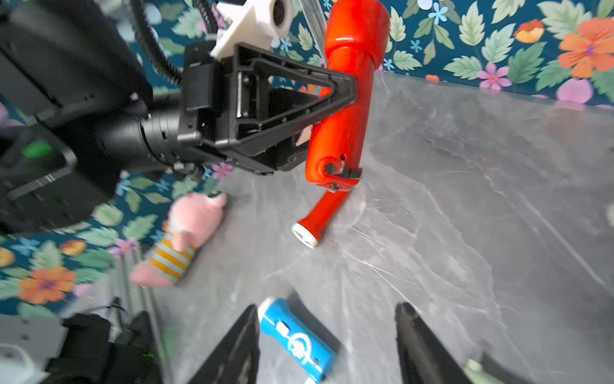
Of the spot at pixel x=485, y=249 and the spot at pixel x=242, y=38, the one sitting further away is the spot at pixel x=485, y=249.
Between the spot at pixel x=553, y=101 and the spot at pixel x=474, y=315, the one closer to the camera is the spot at pixel x=474, y=315.
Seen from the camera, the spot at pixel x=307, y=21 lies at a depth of 67.7 centimetres.
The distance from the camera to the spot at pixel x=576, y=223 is 29.1 centimetres.
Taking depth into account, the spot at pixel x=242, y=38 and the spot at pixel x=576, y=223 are 41.8 centimetres apart.
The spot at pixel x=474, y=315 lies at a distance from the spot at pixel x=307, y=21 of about 72.6 centimetres.
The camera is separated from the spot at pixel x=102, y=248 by 63.9 centimetres.
